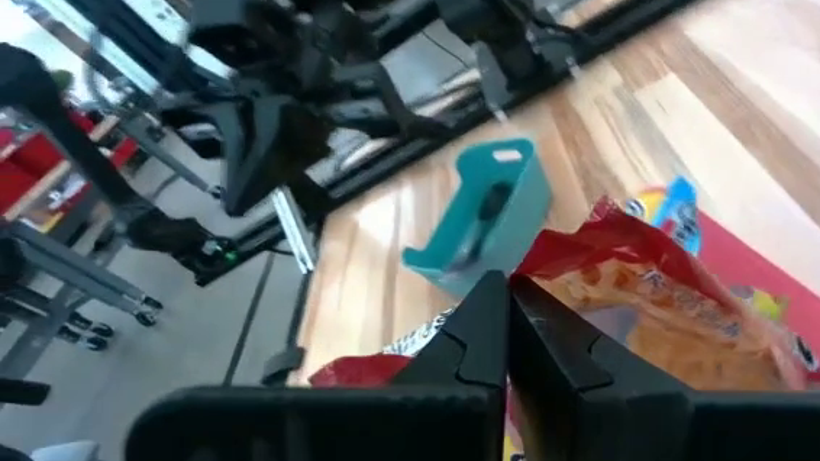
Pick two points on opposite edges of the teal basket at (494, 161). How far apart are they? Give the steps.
True size ≈ 16.2 cm
Edges: (443, 289), (529, 142)
Size in pixels = √((529 − 443)² + (289 − 142)²) = 170 px
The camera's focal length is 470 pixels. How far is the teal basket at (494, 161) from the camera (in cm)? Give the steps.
Depth = focal length × true size / size in pixels = 470 × 16.2 / 170 = 44.8 cm
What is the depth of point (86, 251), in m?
3.452
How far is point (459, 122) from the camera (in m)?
0.638
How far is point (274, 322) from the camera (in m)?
2.322
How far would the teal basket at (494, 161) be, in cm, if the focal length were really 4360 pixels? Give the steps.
Depth = focal length × true size / size in pixels = 4360 × 16.2 / 170 = 415.5 cm
